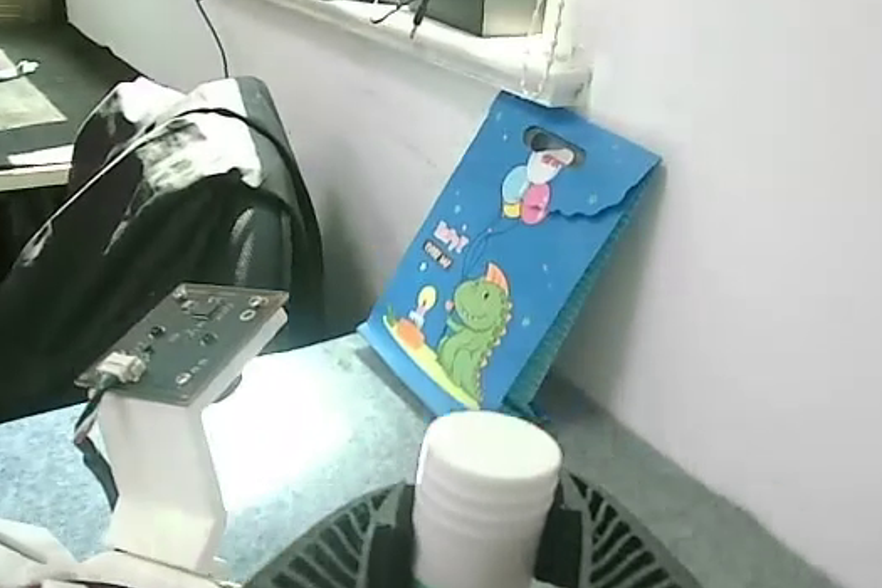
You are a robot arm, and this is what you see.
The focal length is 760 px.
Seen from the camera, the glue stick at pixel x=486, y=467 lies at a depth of one hundred fifteen millimetres.
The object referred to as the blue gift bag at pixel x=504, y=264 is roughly two hundred sixty-four millimetres long.
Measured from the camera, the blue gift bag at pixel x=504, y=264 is six hundred four millimetres away.
